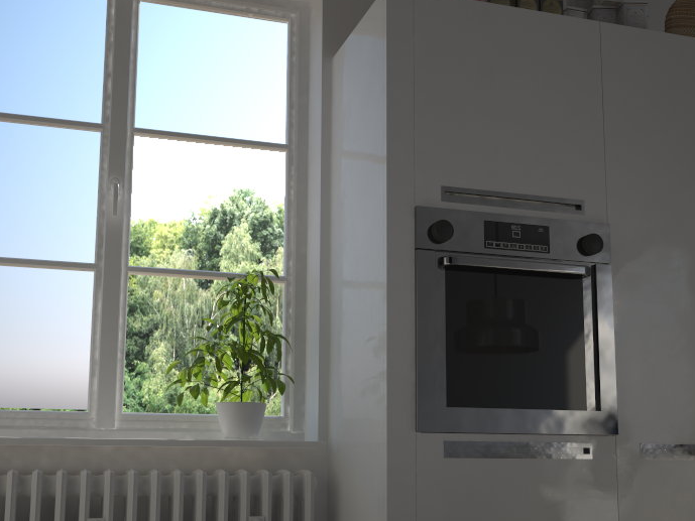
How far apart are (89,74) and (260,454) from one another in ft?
4.48

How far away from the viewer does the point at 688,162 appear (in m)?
2.78

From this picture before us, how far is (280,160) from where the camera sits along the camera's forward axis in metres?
12.8

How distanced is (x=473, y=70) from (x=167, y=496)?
150 cm

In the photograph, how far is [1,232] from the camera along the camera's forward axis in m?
2.77

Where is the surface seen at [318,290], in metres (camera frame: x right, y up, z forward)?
(-0.09, -0.10, 2.87)

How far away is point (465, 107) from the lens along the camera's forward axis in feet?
8.42

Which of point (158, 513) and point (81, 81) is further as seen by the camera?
point (81, 81)

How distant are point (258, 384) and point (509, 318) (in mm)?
9862

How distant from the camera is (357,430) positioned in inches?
99.0

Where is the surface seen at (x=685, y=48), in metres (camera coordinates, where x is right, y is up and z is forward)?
(1.05, 0.66, 2.86)

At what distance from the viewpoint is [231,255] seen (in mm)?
12287

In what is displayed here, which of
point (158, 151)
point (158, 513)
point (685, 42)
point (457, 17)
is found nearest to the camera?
point (158, 513)

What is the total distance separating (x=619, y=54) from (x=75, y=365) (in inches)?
75.7

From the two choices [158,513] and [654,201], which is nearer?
[158,513]

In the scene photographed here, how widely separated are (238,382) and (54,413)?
581mm

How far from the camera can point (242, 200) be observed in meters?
12.5

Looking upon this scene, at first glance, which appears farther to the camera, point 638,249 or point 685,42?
point 685,42

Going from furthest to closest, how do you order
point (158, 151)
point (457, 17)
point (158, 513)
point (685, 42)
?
point (158, 151) > point (685, 42) > point (457, 17) > point (158, 513)

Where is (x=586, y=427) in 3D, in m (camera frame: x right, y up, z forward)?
(0.66, -0.46, 2.47)

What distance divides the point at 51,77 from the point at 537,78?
1.53 meters

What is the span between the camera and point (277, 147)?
3.10 metres

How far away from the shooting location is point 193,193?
1219cm
